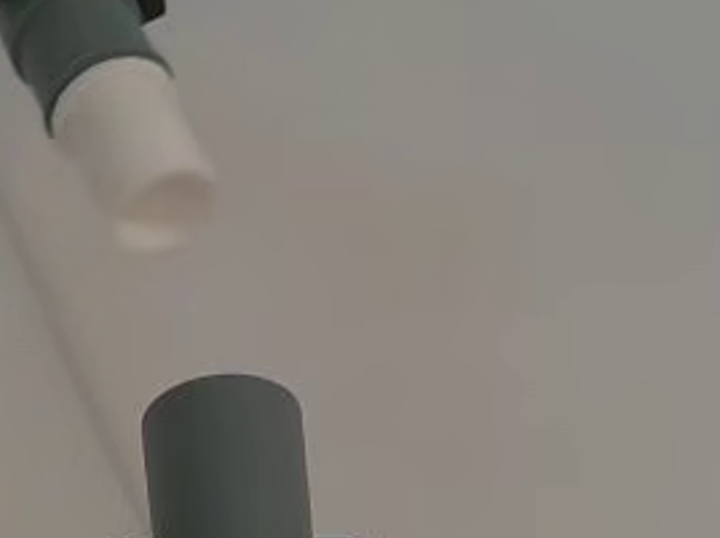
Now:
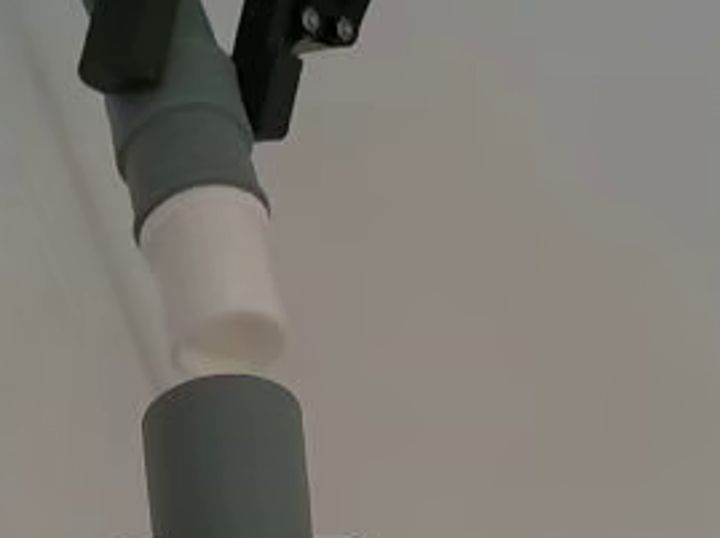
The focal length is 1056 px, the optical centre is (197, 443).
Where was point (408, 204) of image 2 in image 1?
[344, 234]
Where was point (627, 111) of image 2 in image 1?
[549, 132]
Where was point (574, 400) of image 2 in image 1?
[523, 414]
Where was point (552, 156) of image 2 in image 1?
[481, 179]
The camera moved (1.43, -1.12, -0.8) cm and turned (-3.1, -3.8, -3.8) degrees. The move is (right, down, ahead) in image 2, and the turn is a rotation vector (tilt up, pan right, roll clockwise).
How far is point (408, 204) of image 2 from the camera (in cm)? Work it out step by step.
Same point in image 1: (344, 234)
Lens distortion: small
Without the rotation = (344, 234) rotated by (3.1, 3.8, 3.8) degrees = (434, 184)
Parallax in x = 434 - 408 = 26 px
Pixels from centre = 434 - 197 = 237 px
Depth = (focal length × move right - pixels from centre × move ahead) / parallax = (1056 × 1.43 - 237 × (-0.8)) / 26 = (1510.08 - (-189.6)) / 26 = 1699.68 / 26 = 65.4 cm
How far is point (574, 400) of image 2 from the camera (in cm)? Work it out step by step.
Same point in image 1: (523, 414)
Lens distortion: small
Without the rotation = (523, 414) rotated by (3.1, 3.8, 3.8) degrees = (605, 380)
Parallax in x = 605 - 574 = 31 px
Pixels from centre = 605 - 197 = 408 px
Depth = (focal length × move right - pixels from centre × move ahead) / parallax = (1056 × 1.43 - 408 × (-0.8)) / 31 = (1510.08 - (-326.4)) / 31 = 1836.48 / 31 = 59.2 cm
